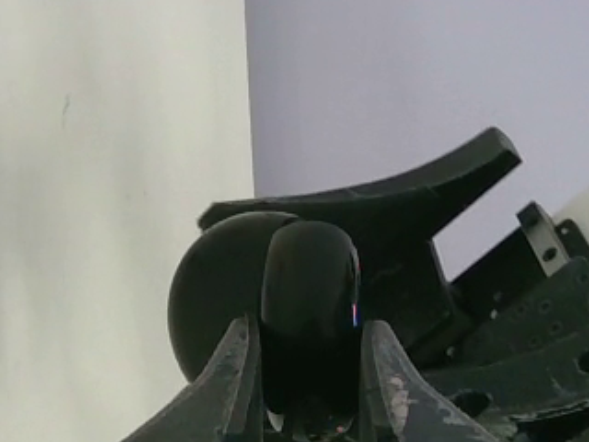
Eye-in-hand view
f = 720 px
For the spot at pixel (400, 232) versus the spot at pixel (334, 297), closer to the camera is the spot at pixel (334, 297).
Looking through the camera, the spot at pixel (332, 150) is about 30.4 inches away.
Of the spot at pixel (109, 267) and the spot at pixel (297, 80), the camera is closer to the spot at pixel (109, 267).
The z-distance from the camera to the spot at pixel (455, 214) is 11.0 inches.
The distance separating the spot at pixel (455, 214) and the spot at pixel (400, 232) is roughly 0.9 inches.
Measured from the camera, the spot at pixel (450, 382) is 7.6 inches away.
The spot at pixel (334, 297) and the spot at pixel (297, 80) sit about 25.6 inches from each other.
